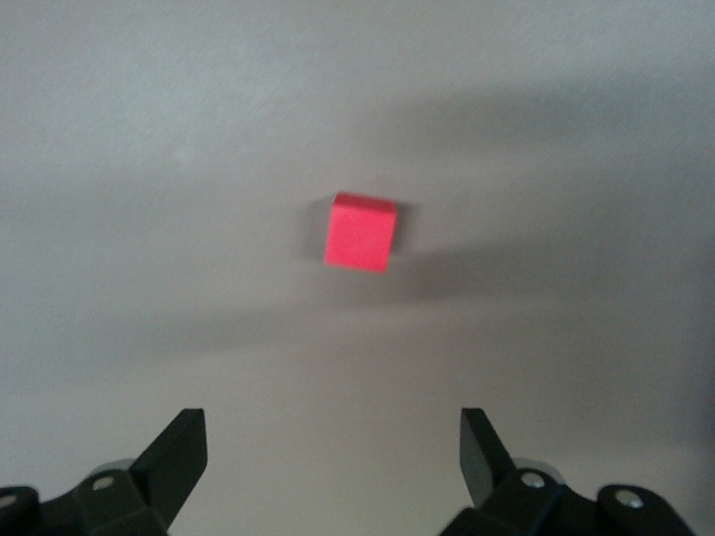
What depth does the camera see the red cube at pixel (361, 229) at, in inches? About 9.5 inches.
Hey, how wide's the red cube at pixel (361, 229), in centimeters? It's about 3.6 centimeters across.
